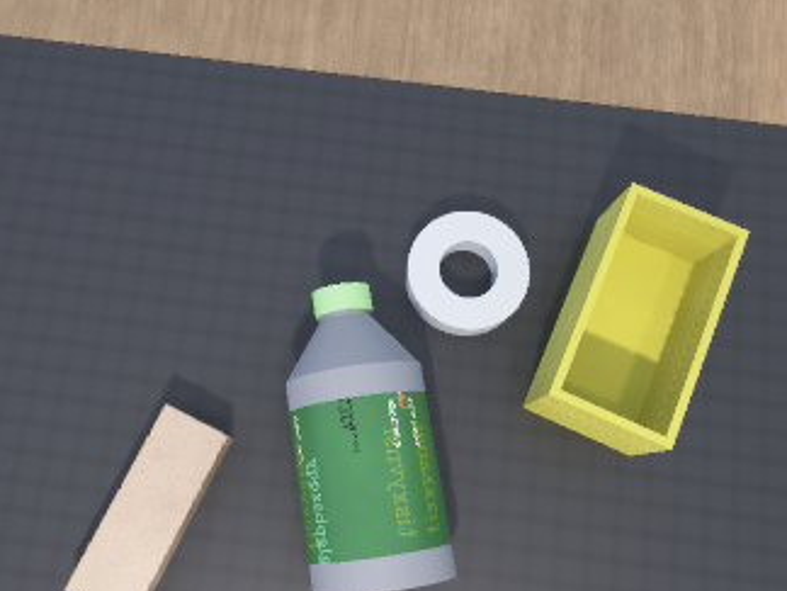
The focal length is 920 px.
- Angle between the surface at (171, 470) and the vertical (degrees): 90 degrees
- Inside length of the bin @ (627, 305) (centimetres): 11 cm
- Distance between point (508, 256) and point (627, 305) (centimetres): 7 cm
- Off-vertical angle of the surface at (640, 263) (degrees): 90 degrees
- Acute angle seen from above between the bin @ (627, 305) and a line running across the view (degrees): 66 degrees
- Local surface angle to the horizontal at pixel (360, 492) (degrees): 10 degrees
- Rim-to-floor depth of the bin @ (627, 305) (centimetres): 6 cm
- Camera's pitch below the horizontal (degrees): 77 degrees
